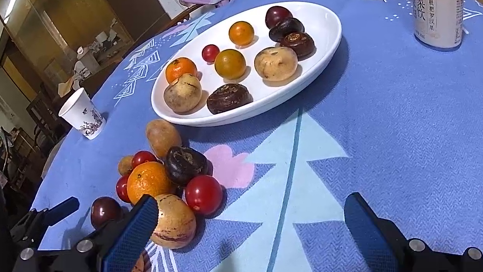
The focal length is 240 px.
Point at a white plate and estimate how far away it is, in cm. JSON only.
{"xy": [320, 22], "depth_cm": 28.0}
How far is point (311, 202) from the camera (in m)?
0.160
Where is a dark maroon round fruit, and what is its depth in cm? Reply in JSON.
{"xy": [277, 13], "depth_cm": 30.6}
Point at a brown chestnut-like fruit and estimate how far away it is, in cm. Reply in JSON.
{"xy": [232, 95], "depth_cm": 22.6}
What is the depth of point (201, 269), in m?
0.155
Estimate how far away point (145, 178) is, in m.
0.189
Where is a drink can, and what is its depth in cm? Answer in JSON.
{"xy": [438, 10], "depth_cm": 16.4}
